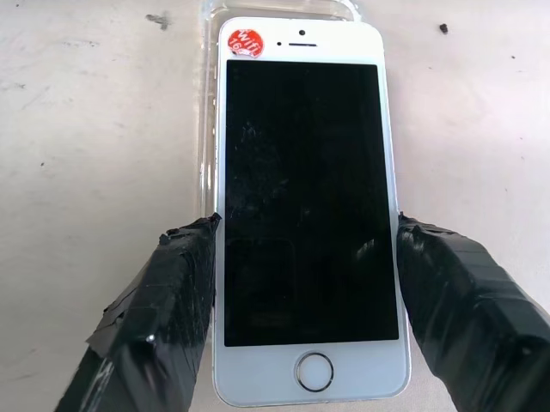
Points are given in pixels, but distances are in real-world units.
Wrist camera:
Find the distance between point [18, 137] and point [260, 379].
10.5 cm
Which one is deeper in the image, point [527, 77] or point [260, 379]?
point [527, 77]
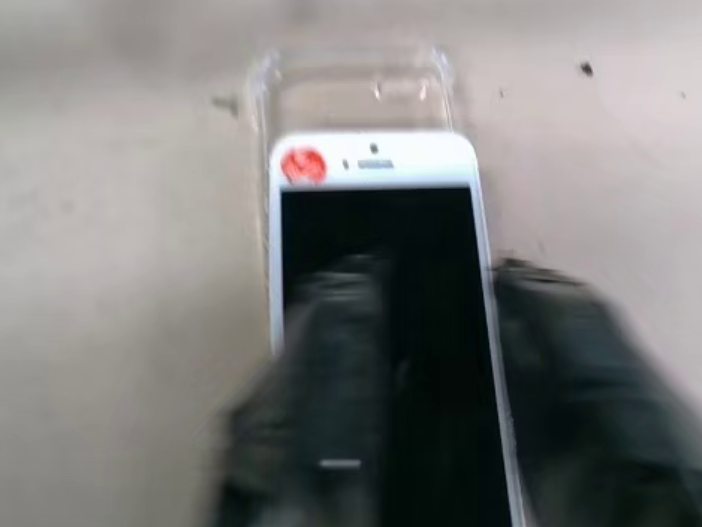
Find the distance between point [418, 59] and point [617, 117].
6.4 cm
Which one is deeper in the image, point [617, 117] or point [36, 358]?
point [617, 117]
